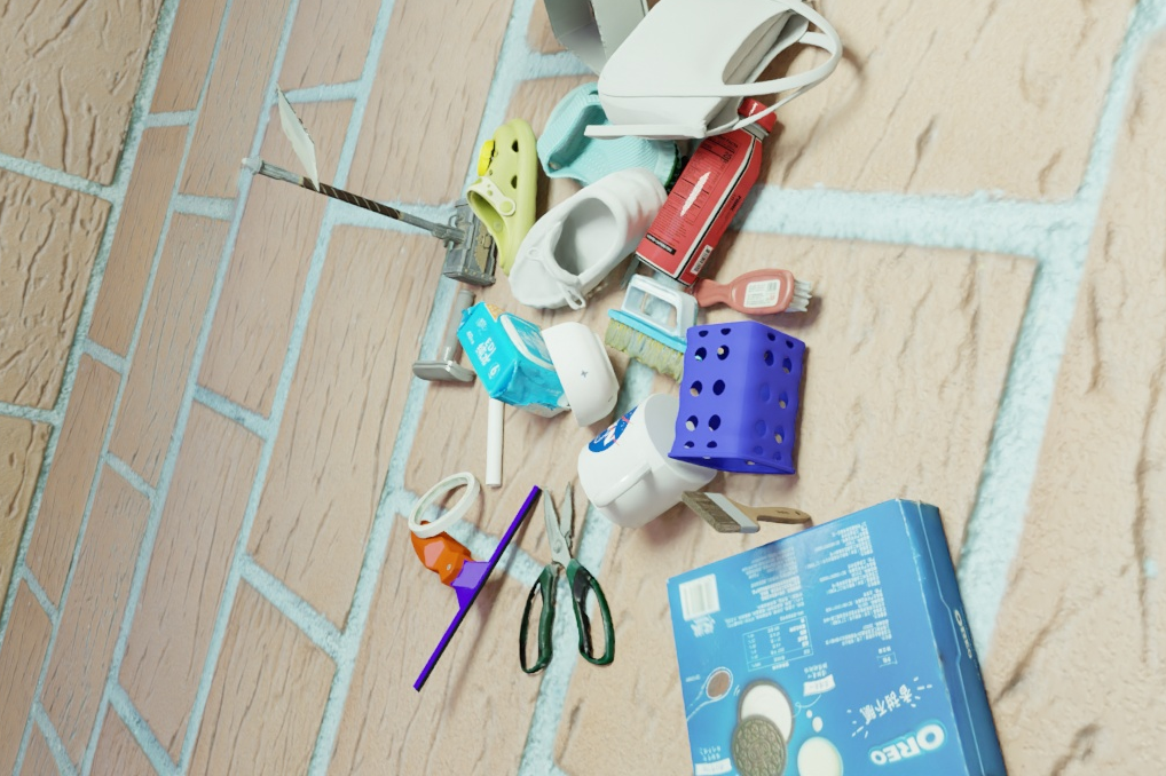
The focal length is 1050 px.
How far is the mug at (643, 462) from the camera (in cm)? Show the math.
Edges: (577, 473), (678, 405)
True span across the view ≈ 10.8 cm
Span in the image = √((678 - 577)² + (473 - 405)²) = 122 px
Depth = focal length × true span / span in the image = 1050 × 10.8 / 122 = 93.0 cm
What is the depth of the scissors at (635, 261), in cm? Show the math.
Edges: (686, 156), (627, 285)
True span across the view ≈ 14.2 cm
Span in the image = √((686 - 627)² + (285 - 156)²) = 142 px
Depth = focal length × true span / span in the image = 1050 × 14.2 / 142 = 105.0 cm
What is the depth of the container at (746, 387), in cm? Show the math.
Edges: (744, 320), (744, 473)
True span across the view ≈ 12.9 cm
Span in the image = 473 - 320 = 153 px
Depth = focal length × true span / span in the image = 1050 × 12.9 / 153 = 88.5 cm
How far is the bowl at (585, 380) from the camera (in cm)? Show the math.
Edges: (566, 322), (602, 418)
True span across the view ≈ 10.3 cm
Span in the image = √((602 - 566)² + (418 - 322)²) = 103 px
Depth = focal length × true span / span in the image = 1050 × 10.3 / 103 = 105.0 cm
